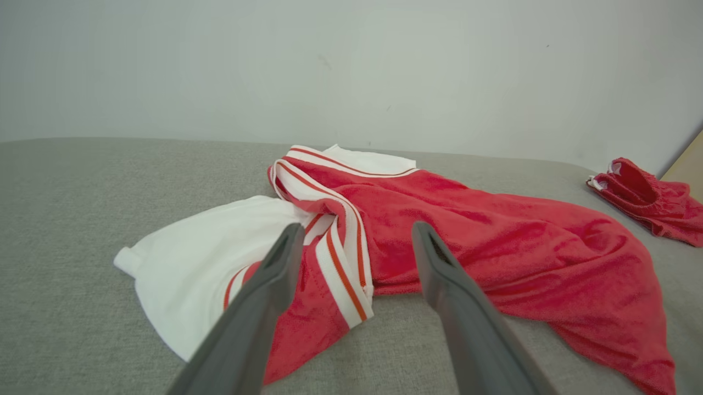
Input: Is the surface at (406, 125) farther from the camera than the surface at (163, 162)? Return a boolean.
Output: True
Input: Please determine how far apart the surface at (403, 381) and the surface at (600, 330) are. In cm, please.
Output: Approximately 13.1 centimetres
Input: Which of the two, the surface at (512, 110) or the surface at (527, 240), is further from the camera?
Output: The surface at (512, 110)
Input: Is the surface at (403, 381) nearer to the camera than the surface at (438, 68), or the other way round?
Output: The surface at (403, 381)
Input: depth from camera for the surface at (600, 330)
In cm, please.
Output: Approximately 16.3 centimetres
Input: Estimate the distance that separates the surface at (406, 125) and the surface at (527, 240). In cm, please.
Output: Approximately 54.1 centimetres
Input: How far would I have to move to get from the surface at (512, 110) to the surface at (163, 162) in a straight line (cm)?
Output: Approximately 80.3 centimetres
